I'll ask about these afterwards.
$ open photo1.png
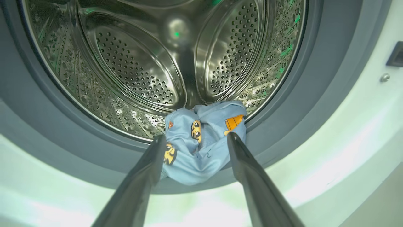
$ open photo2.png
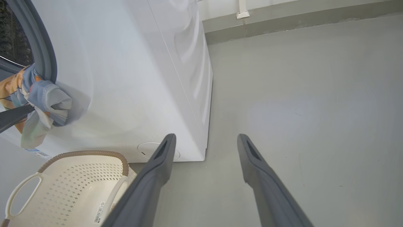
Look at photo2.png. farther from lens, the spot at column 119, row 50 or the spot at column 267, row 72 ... the spot at column 267, row 72
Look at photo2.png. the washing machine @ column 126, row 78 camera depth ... 23 cm
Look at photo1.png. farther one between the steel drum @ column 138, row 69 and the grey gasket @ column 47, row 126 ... the steel drum
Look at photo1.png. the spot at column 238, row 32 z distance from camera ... 45 cm
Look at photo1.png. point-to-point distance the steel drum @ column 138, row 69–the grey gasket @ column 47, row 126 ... 36 cm
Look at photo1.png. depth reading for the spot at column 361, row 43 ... 11 cm
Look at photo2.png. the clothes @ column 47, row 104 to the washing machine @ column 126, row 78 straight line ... 16 cm
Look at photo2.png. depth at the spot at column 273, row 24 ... 78 cm
